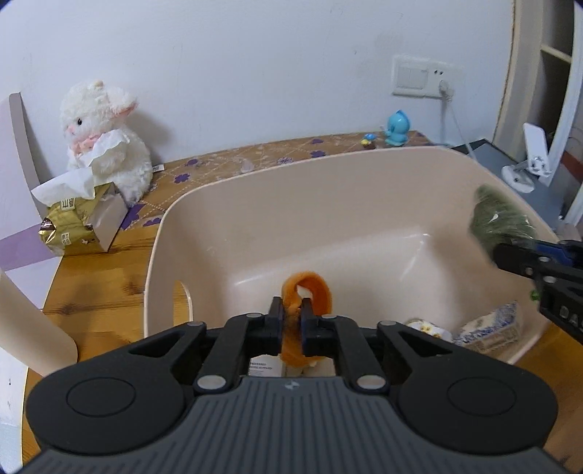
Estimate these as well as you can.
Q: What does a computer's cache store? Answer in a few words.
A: Recently or frequently used data
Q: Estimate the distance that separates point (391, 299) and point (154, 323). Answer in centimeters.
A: ~22.0cm
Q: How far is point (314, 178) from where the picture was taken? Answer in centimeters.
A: ~24.0cm
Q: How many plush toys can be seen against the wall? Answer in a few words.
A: Just one
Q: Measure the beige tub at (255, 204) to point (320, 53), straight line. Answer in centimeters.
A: ~37.5cm
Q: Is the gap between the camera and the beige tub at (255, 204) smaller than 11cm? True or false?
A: false
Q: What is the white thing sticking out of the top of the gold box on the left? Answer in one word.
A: Tissue
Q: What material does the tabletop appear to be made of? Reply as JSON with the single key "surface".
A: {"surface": "wood"}
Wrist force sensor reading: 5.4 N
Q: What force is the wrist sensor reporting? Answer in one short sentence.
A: The wrist sensor is reporting 5.4 N.
